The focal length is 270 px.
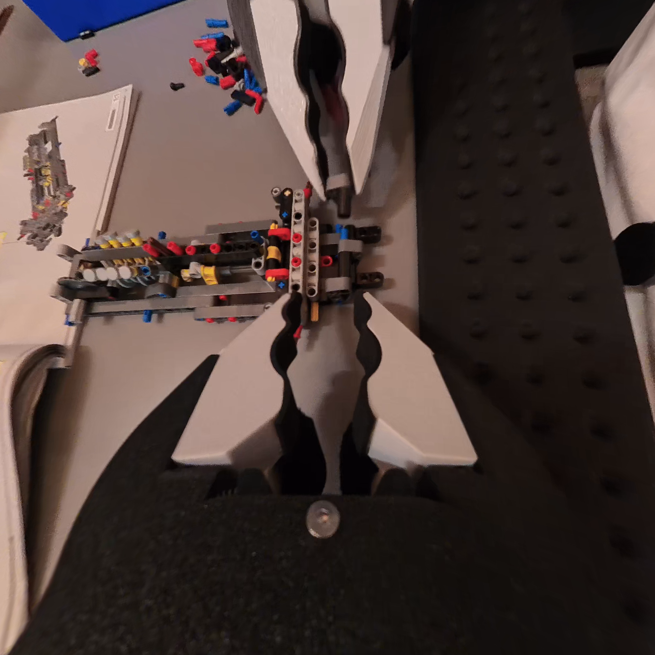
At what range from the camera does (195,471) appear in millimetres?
61

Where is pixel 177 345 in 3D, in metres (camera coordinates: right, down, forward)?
(-0.105, 0.012, 0.193)

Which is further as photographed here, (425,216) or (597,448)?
(425,216)

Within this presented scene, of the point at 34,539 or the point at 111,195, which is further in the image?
the point at 111,195

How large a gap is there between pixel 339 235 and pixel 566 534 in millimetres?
167

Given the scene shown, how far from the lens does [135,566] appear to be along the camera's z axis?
4.4 centimetres

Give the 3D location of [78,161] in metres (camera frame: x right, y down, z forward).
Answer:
(-0.231, -0.155, 0.255)

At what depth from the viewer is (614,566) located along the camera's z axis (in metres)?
0.111

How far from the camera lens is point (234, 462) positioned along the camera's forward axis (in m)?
0.063

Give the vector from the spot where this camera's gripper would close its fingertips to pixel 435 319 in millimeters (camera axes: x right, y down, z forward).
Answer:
(60, 10, 0)

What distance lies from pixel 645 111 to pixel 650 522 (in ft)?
0.696

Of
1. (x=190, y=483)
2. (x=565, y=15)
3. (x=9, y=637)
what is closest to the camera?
(x=190, y=483)

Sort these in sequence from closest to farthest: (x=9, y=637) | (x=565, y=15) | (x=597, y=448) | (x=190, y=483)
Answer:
(x=190, y=483) → (x=597, y=448) → (x=9, y=637) → (x=565, y=15)

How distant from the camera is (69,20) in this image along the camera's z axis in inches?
11.79

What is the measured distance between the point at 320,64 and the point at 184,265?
0.148 meters

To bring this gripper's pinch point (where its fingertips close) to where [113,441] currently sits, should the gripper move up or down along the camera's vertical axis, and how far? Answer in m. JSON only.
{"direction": "down", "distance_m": 0.090}

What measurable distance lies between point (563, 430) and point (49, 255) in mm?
371

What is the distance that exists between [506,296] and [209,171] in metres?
0.240

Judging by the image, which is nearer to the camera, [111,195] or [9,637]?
[9,637]

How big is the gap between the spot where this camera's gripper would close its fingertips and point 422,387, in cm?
8.2

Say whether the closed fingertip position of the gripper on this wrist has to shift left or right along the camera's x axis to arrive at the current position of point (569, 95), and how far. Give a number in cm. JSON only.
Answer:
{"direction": "right", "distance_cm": 15.1}

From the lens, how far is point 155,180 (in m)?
0.237

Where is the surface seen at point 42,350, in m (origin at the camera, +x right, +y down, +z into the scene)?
(-0.191, 0.015, 0.184)

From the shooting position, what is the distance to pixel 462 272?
153 millimetres

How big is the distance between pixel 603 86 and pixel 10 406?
442 mm

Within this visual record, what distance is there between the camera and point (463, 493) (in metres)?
0.057

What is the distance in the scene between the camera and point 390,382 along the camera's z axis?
8.4 cm
